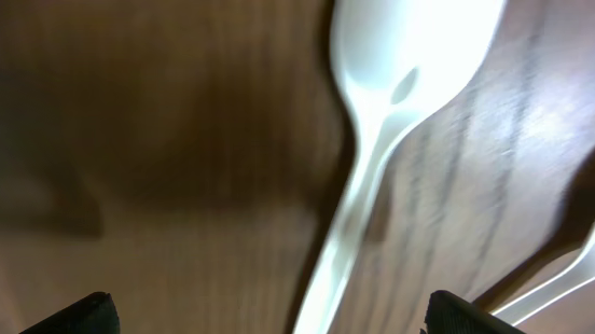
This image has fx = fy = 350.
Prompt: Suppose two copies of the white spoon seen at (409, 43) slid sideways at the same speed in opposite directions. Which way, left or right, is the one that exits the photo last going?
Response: left

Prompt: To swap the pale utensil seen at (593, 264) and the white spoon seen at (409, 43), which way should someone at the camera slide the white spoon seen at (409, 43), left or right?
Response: right

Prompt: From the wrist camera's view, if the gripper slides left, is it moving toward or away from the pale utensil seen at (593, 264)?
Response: away from

